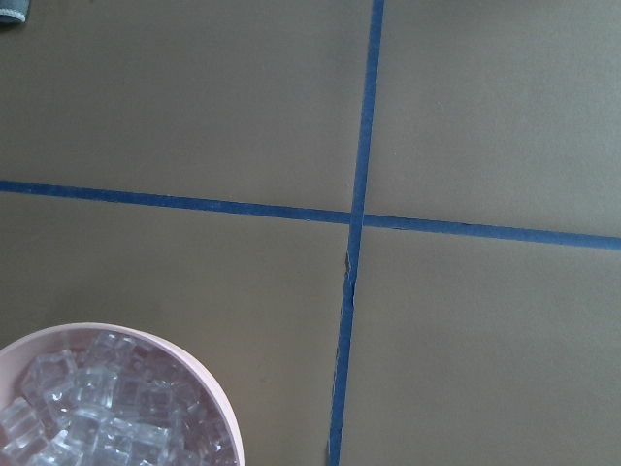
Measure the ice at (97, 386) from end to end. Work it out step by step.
Physical size: about 2.8 cm
Endpoints: (74, 383), (114, 389)
Apparent size = sqrt((114 - 74)^2 + (389 - 383)^2) = 40 px
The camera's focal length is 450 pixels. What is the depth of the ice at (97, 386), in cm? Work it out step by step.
Depth = focal length * physical size / apparent size = 450 * 2.8 / 40 = 31.5 cm
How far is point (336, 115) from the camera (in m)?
0.389
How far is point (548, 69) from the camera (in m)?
0.381
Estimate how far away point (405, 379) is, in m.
0.362
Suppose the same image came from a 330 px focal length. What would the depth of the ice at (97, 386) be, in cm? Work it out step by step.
Depth = focal length * physical size / apparent size = 330 * 2.8 / 40 = 23.1 cm
